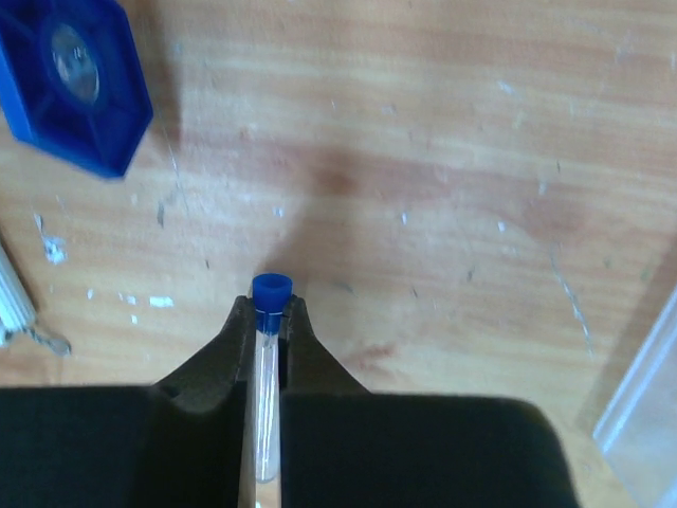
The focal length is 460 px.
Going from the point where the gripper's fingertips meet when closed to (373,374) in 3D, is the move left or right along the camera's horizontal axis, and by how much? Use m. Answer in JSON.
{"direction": "right", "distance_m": 0.033}

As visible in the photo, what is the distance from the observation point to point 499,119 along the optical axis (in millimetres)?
134

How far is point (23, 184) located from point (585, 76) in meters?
0.174

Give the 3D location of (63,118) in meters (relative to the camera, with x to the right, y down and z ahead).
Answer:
(-0.063, -0.031, 0.098)

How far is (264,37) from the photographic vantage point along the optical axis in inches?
4.98

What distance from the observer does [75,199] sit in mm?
143

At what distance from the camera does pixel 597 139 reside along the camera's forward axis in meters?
0.135

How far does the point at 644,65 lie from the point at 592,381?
10.0 cm

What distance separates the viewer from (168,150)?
0.137 m

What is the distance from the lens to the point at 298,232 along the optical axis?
0.146 metres

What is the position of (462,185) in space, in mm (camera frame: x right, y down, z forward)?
(37, -20, 140)

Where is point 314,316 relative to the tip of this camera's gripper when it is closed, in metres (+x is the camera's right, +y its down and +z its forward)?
(0.013, 0.003, 0.008)

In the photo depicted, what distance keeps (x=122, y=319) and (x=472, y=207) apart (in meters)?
0.126

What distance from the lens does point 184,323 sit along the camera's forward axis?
0.158 meters

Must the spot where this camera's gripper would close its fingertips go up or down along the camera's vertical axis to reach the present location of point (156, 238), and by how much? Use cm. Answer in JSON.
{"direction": "up", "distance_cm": 2.4}

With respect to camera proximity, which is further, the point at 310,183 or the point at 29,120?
the point at 310,183

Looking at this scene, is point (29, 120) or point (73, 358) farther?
point (73, 358)

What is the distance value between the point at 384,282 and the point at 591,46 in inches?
3.41

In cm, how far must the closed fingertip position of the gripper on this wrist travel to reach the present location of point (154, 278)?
4.4

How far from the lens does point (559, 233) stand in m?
0.145

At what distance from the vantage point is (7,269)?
0.478 ft

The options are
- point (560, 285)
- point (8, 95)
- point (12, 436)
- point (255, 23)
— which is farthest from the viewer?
point (560, 285)

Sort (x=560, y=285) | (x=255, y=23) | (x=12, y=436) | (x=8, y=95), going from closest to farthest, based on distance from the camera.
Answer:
(x=12, y=436)
(x=8, y=95)
(x=255, y=23)
(x=560, y=285)

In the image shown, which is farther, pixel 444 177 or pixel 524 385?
pixel 524 385

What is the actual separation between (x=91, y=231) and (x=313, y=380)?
4.22 inches

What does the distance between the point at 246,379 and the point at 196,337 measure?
85 millimetres

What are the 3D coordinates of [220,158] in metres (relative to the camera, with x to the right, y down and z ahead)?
(-0.037, -0.030, 0.138)
